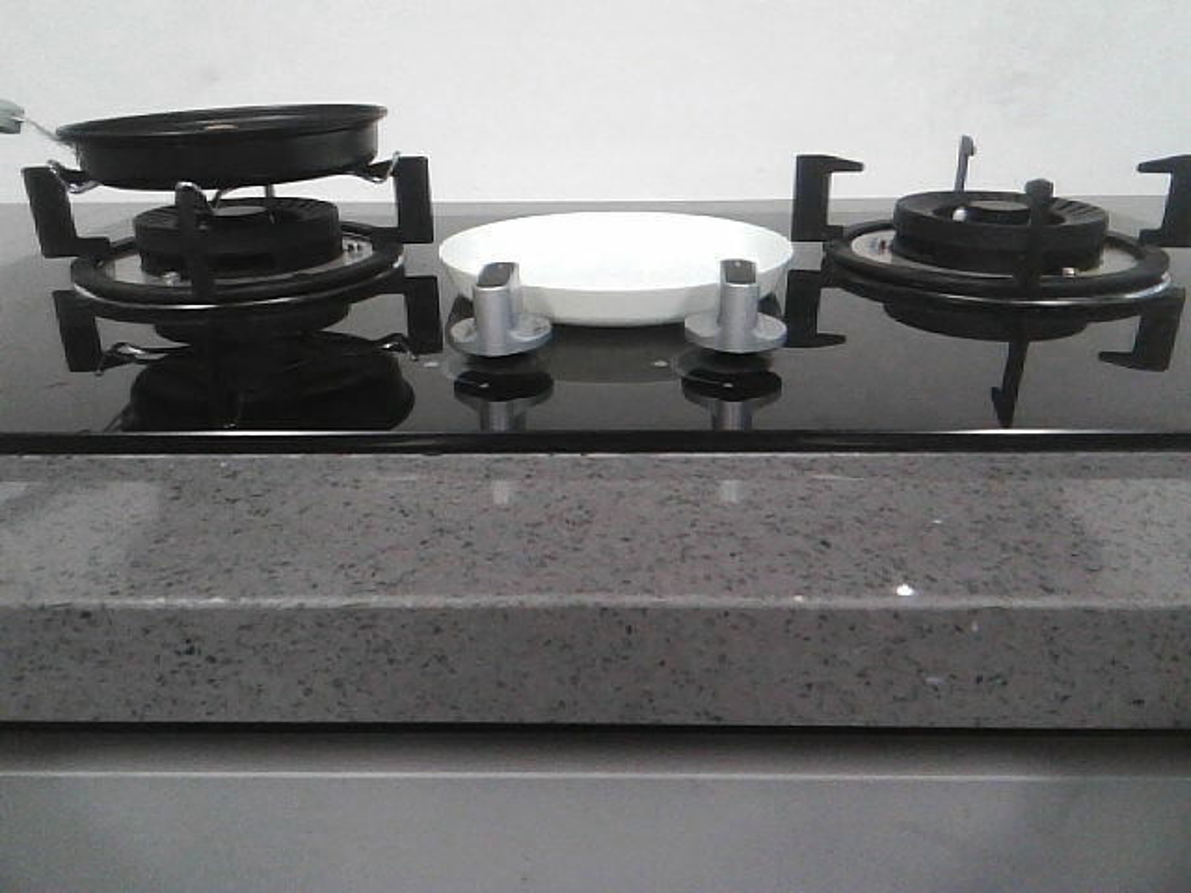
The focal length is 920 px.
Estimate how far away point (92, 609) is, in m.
0.237
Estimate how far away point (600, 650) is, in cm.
23.8
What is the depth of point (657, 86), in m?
0.750
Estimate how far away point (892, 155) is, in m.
0.770
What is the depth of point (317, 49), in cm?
74.9
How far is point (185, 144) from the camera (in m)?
0.433
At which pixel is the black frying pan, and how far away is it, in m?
(322, 144), 0.461 m
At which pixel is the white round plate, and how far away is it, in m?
(613, 268), 0.271 m
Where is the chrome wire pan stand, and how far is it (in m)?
(73, 177), 0.503 m
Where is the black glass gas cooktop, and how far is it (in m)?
(726, 376), 0.356 m
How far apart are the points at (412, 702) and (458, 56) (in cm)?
63.8
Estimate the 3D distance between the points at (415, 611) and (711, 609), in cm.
7.6
